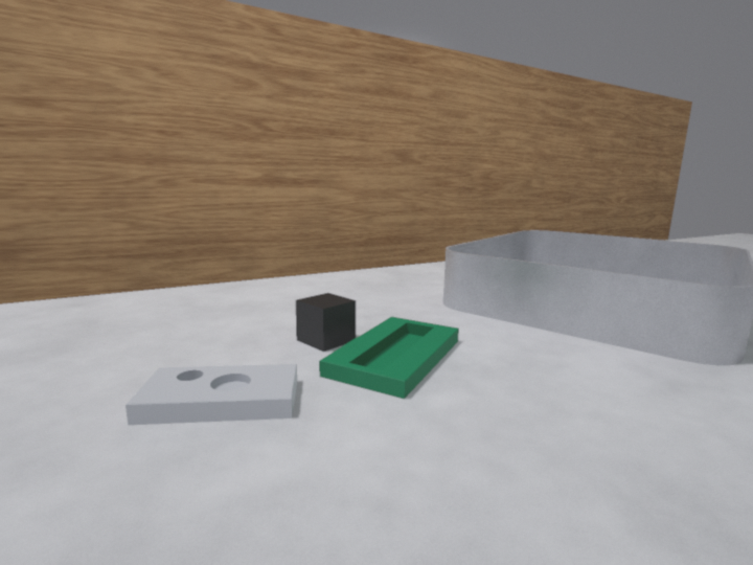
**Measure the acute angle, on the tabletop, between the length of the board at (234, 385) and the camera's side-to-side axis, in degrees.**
6

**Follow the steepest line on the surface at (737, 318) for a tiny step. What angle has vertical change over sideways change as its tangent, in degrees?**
89

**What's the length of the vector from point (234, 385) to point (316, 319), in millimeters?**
90

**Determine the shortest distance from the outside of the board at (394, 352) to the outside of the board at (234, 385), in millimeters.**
15

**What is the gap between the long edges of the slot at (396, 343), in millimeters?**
26

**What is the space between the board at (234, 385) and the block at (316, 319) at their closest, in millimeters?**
52

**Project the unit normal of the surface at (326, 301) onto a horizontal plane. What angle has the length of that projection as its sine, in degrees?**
1

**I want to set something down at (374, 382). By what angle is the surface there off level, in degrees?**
90

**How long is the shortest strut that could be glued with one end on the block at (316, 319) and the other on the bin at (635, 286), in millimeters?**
140

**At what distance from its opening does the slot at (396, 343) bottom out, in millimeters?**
10

